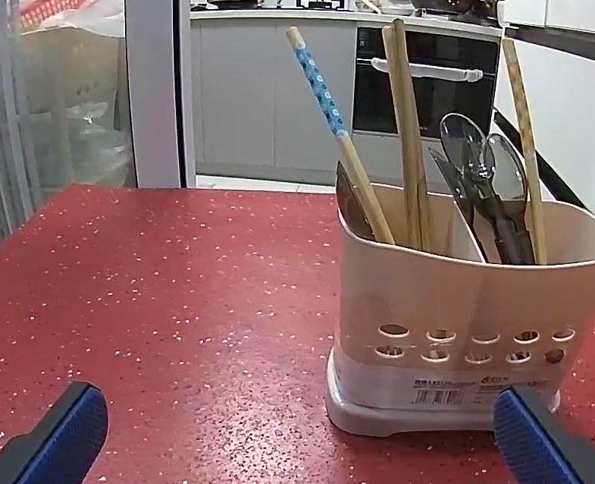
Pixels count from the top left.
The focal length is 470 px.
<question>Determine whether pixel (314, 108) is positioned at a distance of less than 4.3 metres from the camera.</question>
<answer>yes</answer>
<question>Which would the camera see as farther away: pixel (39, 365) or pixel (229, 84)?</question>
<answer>pixel (229, 84)</answer>
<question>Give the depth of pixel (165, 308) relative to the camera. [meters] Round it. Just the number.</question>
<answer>0.38</answer>
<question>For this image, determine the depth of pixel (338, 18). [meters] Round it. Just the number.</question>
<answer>1.79</answer>
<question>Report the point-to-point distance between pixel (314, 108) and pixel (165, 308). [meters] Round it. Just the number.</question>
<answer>1.74</answer>
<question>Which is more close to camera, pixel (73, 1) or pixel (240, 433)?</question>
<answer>pixel (240, 433)</answer>
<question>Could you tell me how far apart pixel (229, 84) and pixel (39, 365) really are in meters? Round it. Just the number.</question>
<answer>1.90</answer>
